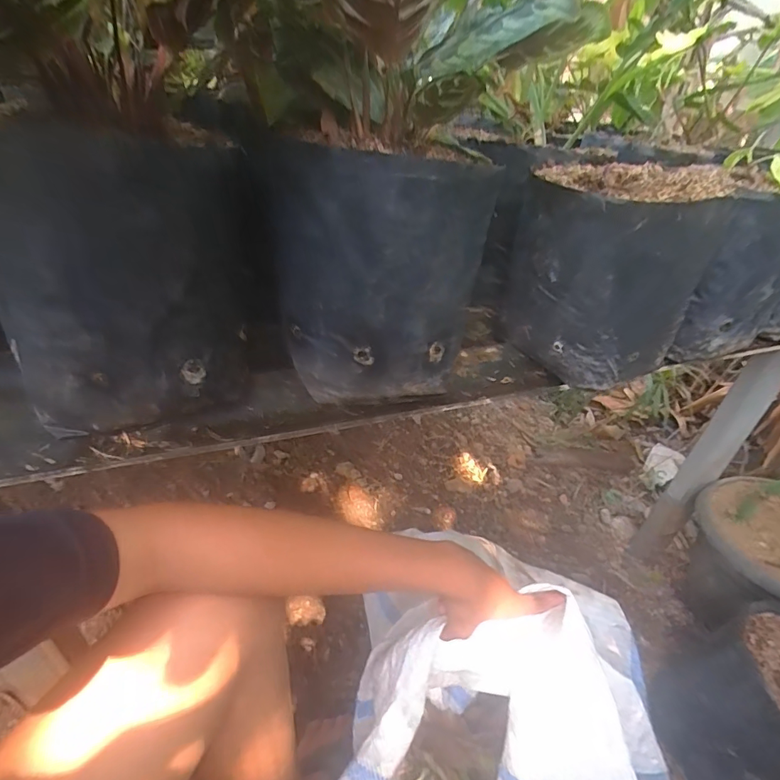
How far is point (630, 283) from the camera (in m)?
0.339
